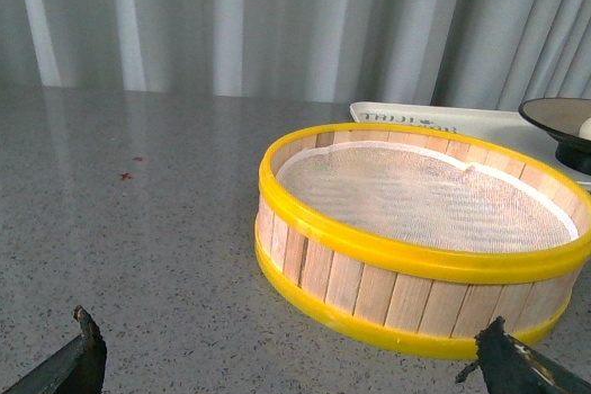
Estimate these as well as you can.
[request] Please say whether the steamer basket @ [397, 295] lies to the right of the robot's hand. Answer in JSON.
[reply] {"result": true}
